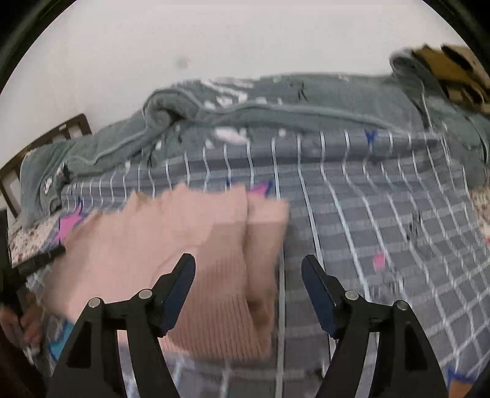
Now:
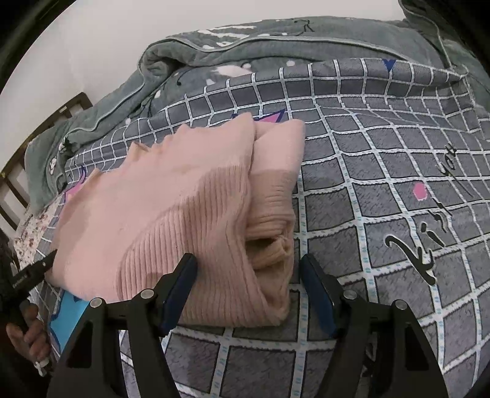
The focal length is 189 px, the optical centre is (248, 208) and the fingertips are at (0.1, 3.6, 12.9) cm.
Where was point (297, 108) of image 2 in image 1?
[285, 182]
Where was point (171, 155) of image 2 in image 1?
[172, 216]
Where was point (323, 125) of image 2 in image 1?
[305, 200]
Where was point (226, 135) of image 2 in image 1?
[222, 206]
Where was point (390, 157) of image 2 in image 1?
[357, 230]
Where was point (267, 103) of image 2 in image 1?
[259, 173]
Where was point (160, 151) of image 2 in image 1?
[159, 209]
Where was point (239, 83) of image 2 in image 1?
[235, 152]
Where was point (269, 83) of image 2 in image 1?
[261, 157]
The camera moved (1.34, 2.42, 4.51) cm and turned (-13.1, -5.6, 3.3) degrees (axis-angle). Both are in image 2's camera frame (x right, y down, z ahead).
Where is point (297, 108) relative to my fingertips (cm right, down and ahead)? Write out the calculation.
In image 1: (285, 182)
Lens distortion: too large to triangulate
Depth by eye ≈ 24.1 cm
Right of the camera ≈ 7.1 cm
Down from the camera ≈ -14.6 cm
Offset = (right, down, depth) - fingertips = (7.1, -14.6, 24.1) - (0.1, 3.6, 12.9) = (7.0, -18.2, 11.2) cm
Would closing now pinch that exact spot? no
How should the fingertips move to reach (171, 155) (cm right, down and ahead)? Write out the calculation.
In image 1: (172, 216)
Lens distortion: too large to triangulate
Depth by eye ≈ 22.5 cm
Right of the camera ≈ -10.1 cm
Down from the camera ≈ -7.0 cm
Offset = (right, down, depth) - fingertips = (-10.1, -7.0, 22.5) - (0.1, 3.6, 12.9) = (-10.2, -10.6, 9.6) cm
Would closing now pinch that exact spot? no
